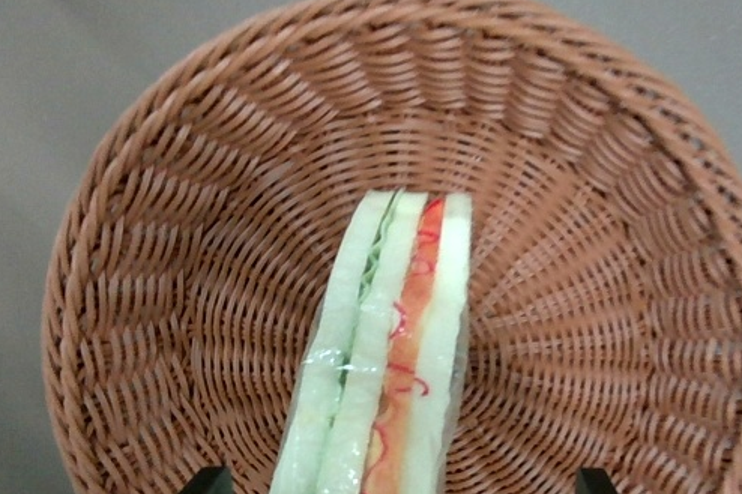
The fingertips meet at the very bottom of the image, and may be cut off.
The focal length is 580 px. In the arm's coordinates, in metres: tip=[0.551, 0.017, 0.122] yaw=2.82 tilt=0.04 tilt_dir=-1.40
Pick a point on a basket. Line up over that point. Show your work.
Basket: at (630, 328)
Spot straight below the gripper: (412, 454)
Error right in the image ≈ 0.093 m
Error up in the image ≈ 0.019 m
Image right, in the arm's axes = (cos(yaw), sin(yaw)) = (cos(2.82), sin(2.82)) = (-0.949, 0.316)
Image up, in the arm's axes = (-sin(yaw), cos(yaw)) = (-0.316, -0.949)
Move = error right × image right + error up × image up = 0.093 × (-0.949, 0.316) + 0.019 × (-0.316, -0.949) = (-0.094, 0.011) m
Goal = tip + move = (0.551, 0.017) + (-0.094, 0.011) = (0.457, 0.028) m
Length of the move = √((-0.094)² + 0.011²) = 0.095 m
Lined up to begin with (within 0.02 m)? 0.095 ≥ 0.02, so no
